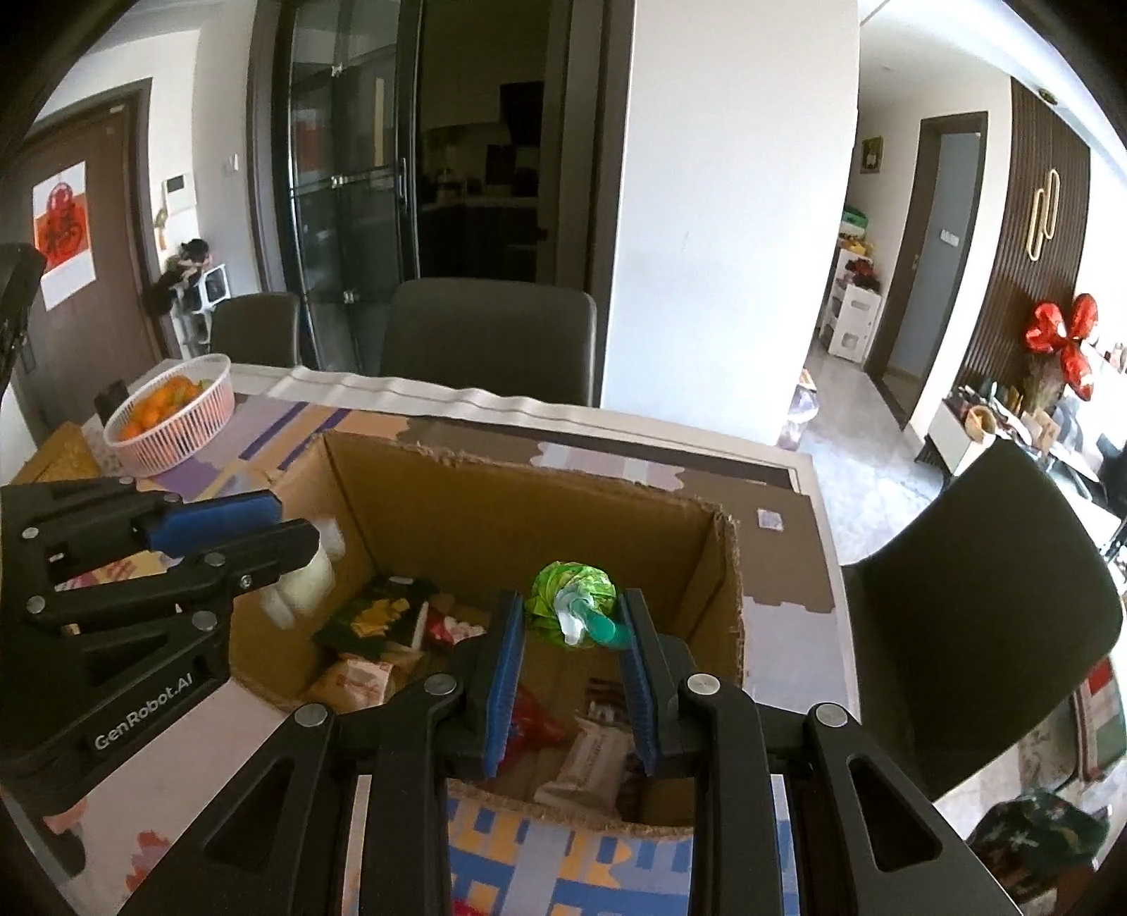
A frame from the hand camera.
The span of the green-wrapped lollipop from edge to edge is 23 mm.
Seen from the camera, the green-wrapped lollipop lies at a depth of 102 mm.
